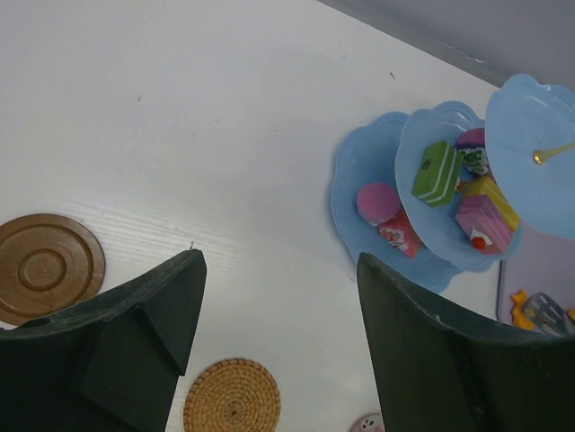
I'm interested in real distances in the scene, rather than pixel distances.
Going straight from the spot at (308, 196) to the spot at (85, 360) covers 0.406m.
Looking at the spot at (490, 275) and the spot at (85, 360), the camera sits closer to the spot at (85, 360).
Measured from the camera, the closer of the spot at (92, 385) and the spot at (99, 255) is the spot at (92, 385).
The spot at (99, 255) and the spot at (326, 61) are 0.393m apart.
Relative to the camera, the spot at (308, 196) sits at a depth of 0.462m.
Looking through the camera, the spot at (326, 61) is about 0.508m away.
